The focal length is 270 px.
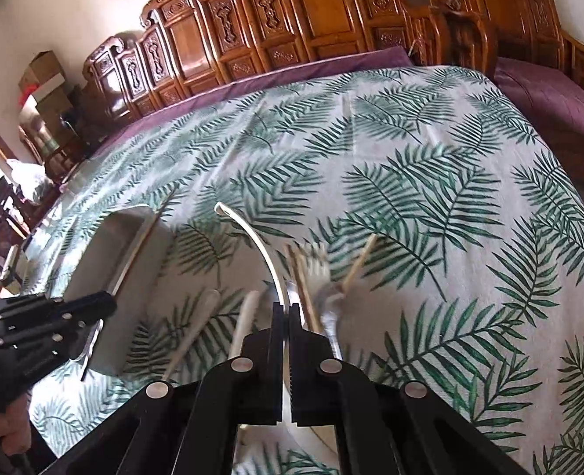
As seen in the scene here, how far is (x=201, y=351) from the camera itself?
8.64 inches

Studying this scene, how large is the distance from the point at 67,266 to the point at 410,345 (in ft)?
1.92

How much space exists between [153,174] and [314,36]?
3.143 ft

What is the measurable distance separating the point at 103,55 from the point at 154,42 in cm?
47.8

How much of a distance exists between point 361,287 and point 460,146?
23.1 centimetres

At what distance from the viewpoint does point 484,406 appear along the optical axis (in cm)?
12.4

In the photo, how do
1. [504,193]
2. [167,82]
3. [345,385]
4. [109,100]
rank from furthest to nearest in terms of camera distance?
[109,100]
[167,82]
[504,193]
[345,385]

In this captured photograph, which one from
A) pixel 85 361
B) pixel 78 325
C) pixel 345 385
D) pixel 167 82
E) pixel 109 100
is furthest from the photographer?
pixel 109 100

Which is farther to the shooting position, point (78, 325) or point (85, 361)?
point (85, 361)

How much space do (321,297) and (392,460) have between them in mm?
168

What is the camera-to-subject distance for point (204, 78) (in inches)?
46.74

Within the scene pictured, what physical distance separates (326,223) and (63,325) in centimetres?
24.8

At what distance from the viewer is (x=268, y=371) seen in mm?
78

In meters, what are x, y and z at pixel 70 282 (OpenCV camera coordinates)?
(-0.295, 0.058, 0.269)

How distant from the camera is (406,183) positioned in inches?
10.61

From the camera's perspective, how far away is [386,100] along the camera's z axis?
15.56 inches

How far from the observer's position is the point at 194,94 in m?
1.27

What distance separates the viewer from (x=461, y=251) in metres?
0.20

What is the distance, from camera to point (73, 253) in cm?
42.2

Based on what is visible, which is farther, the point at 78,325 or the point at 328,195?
the point at 328,195

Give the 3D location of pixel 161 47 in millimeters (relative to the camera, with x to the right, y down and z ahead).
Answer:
(-711, -1062, 1097)

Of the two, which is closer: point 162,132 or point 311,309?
point 311,309

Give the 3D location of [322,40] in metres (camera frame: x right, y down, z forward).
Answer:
(0.139, -0.857, 0.947)
